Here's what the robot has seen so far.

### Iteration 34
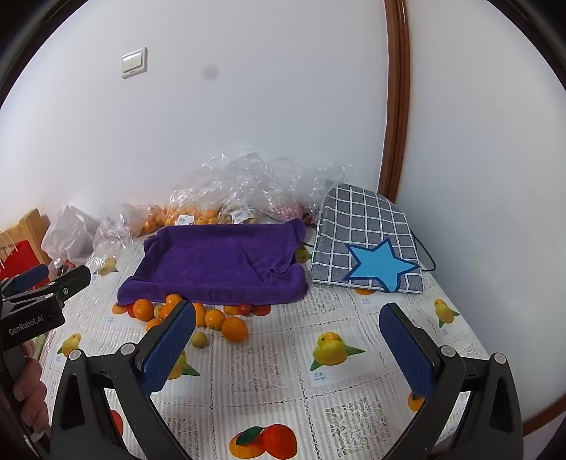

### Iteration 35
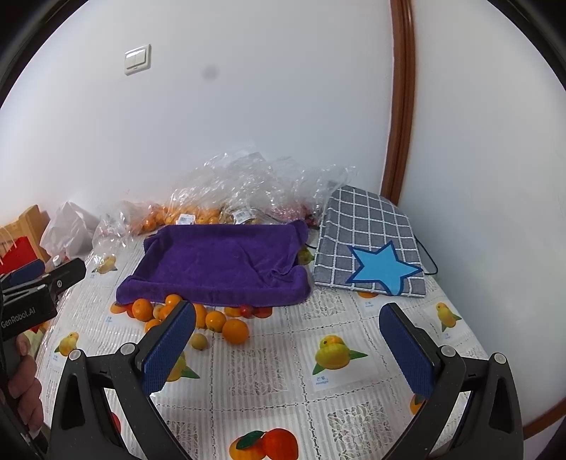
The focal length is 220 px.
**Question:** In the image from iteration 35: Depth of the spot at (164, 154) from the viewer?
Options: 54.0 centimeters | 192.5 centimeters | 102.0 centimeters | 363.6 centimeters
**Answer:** 54.0 centimeters

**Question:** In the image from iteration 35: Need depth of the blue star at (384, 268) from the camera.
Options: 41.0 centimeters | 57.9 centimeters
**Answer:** 41.0 centimeters


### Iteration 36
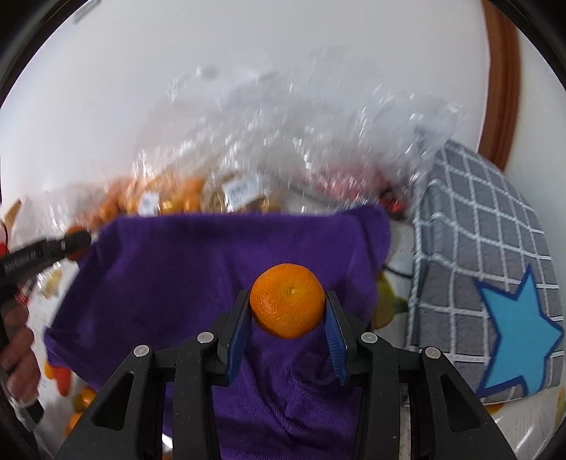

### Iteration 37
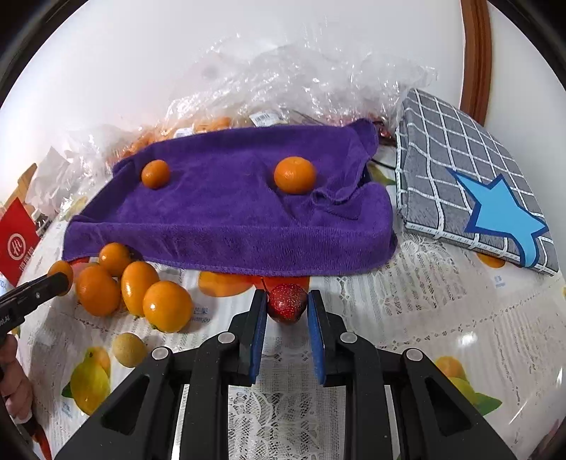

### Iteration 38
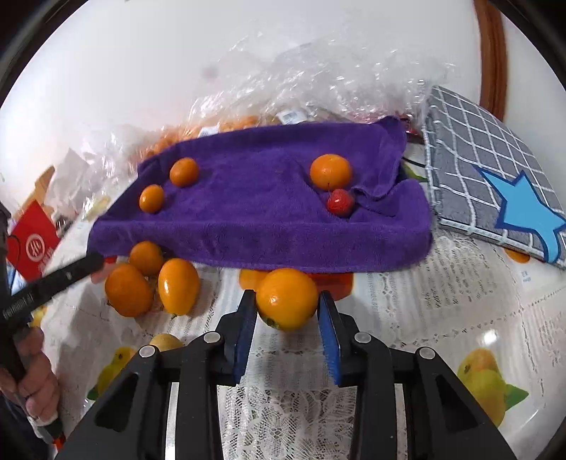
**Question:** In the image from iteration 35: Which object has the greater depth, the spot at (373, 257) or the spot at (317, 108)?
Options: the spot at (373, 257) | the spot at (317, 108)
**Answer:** the spot at (317, 108)

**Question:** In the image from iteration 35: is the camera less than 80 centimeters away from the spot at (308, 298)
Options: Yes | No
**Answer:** Yes

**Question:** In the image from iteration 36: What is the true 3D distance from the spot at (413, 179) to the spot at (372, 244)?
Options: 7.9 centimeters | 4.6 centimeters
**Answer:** 7.9 centimeters

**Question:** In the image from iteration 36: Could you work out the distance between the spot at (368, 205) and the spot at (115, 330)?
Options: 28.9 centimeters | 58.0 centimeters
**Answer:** 28.9 centimeters

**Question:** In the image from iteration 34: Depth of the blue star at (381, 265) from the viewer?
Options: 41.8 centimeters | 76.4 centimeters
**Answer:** 41.8 centimeters

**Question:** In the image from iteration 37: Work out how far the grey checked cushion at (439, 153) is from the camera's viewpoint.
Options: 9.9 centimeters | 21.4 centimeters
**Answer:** 21.4 centimeters

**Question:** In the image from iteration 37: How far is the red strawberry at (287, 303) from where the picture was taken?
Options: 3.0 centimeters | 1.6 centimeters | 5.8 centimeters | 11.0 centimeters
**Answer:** 11.0 centimeters

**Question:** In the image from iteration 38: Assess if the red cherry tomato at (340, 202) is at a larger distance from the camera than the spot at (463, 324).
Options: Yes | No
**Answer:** Yes

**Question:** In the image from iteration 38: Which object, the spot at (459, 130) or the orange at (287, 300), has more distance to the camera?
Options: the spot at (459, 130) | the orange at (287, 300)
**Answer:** the spot at (459, 130)

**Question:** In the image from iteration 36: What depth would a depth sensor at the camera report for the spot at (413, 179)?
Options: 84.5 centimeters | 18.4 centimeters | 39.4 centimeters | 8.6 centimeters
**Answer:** 18.4 centimeters

